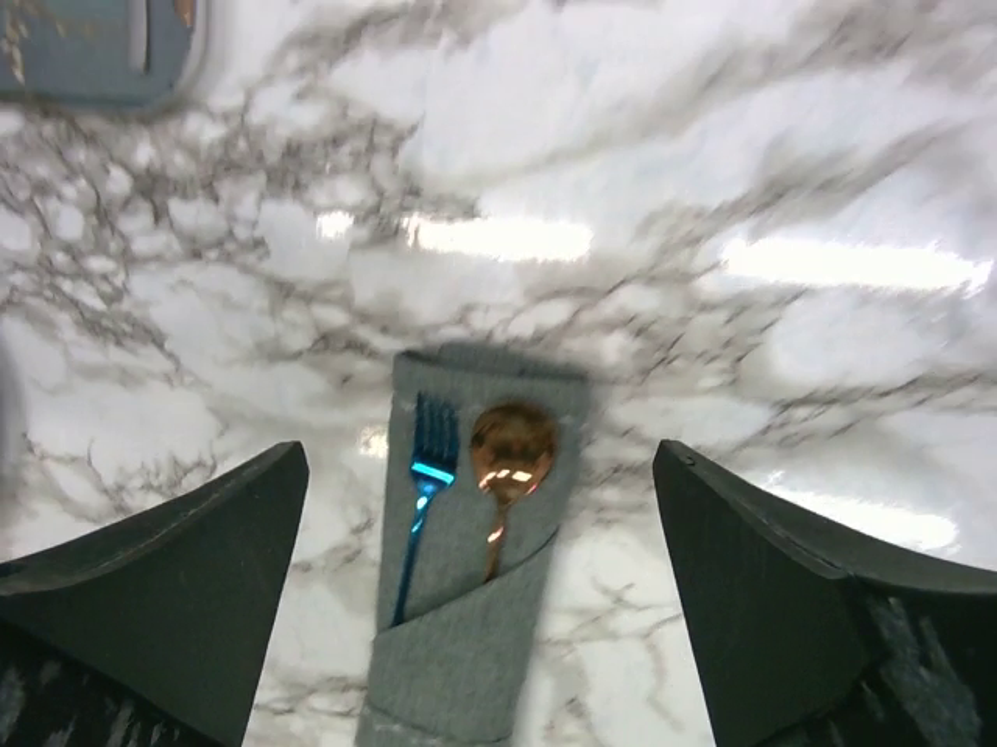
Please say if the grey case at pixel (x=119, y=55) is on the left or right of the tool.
From what I can see, left.
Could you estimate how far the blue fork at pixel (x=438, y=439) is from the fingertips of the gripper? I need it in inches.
It's 6.0 inches.
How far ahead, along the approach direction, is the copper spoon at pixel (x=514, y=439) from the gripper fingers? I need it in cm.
Something like 7.5 centimeters.
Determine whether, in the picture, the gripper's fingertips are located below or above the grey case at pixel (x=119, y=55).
The gripper's fingertips appear below the grey case at pixel (x=119, y=55) in the picture.
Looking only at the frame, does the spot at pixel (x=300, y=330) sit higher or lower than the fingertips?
The spot at pixel (x=300, y=330) is higher in the frame.
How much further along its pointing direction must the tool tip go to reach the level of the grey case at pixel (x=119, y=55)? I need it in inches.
About 10.4 inches, forward only.
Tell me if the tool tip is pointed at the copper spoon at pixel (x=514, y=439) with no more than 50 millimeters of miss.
nope
